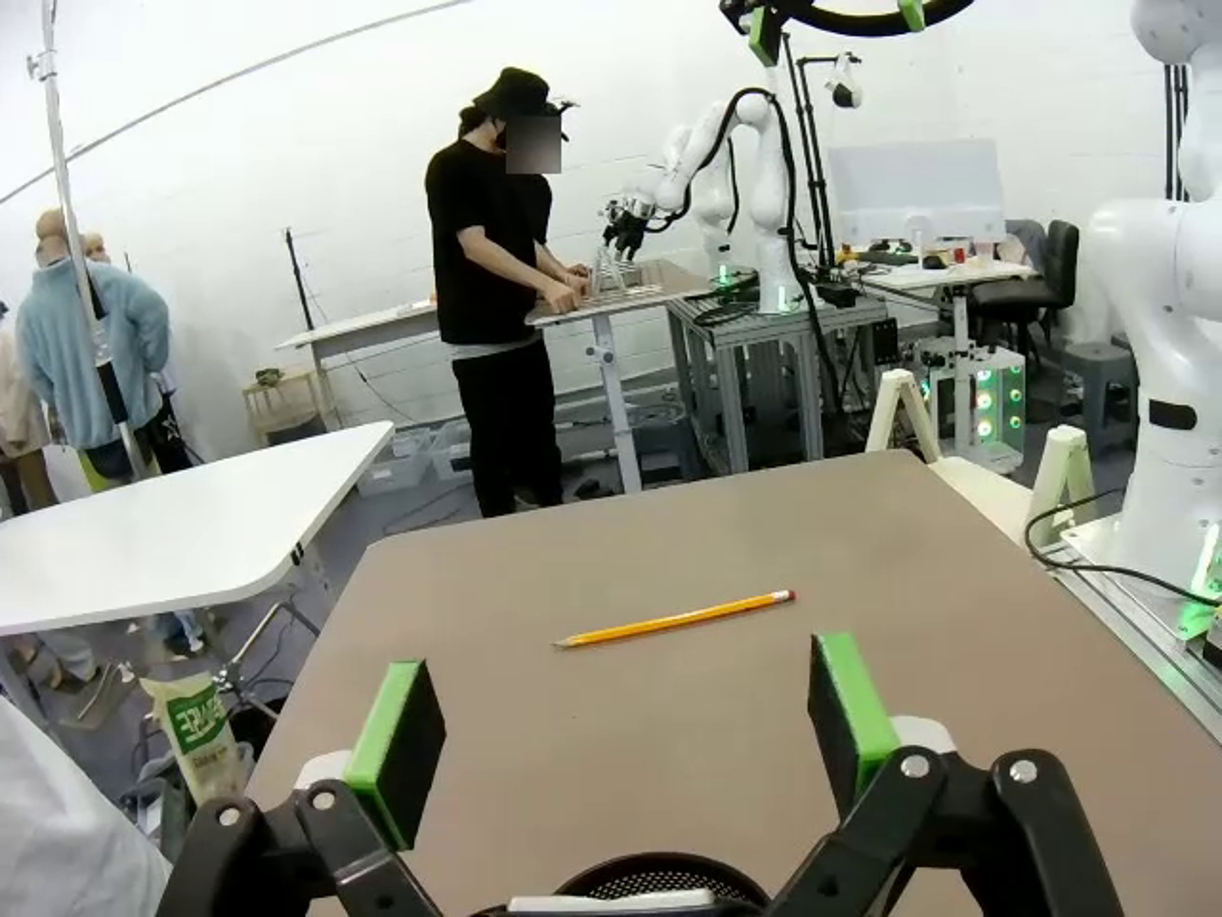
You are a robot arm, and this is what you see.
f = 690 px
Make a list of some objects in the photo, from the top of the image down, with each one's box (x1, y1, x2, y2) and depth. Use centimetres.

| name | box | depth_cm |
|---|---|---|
| white monitor | [831, 139, 1006, 246] | 211.8 |
| black office chair | [968, 220, 1079, 367] | 282.8 |
| white table | [527, 260, 708, 493] | 234.3 |
| white table | [861, 260, 1037, 457] | 210.0 |
| white table | [275, 300, 437, 413] | 314.6 |
| gray stool | [1062, 344, 1138, 451] | 232.5 |
| wooden stool | [242, 369, 327, 445] | 376.6 |
| clear plastic bin | [432, 420, 472, 481] | 374.3 |
| white table | [0, 422, 393, 636] | 85.4 |
| clear plastic bin | [357, 430, 433, 497] | 374.5 |
| green and white bag | [141, 672, 246, 806] | 143.6 |

